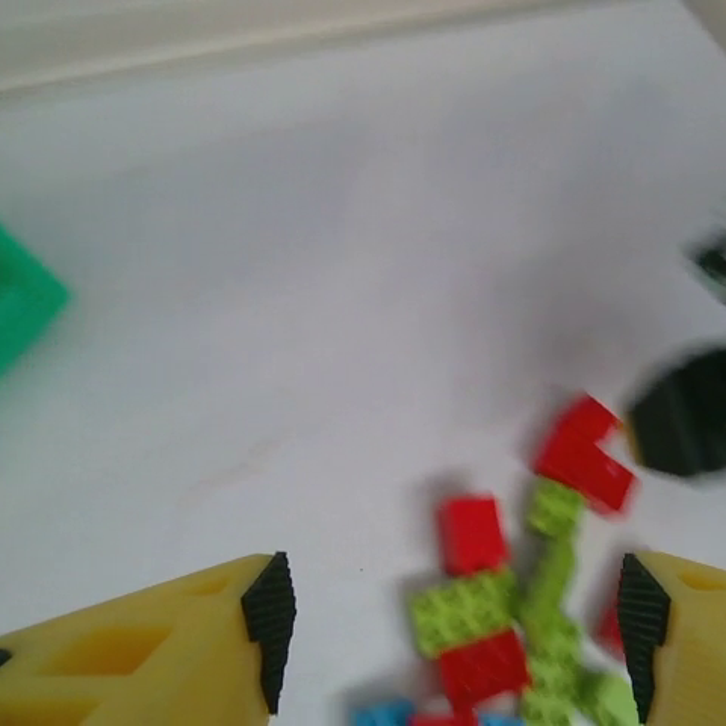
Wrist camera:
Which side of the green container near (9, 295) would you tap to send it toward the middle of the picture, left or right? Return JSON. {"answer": "left"}
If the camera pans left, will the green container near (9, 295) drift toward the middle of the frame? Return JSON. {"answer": "yes"}
